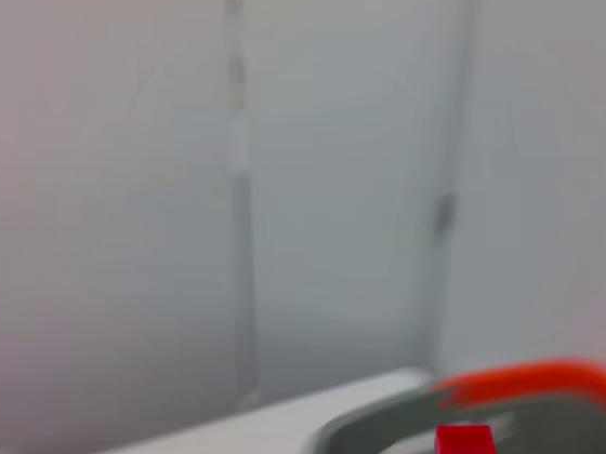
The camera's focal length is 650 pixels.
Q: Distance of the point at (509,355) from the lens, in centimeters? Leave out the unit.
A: 67.2
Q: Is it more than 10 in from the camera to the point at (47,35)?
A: Yes.
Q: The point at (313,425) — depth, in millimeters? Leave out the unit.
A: 720
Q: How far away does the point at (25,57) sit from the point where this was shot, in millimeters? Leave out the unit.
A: 613
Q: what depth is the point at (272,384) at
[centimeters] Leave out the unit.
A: 84.6
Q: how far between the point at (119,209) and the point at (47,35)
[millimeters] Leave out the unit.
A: 183
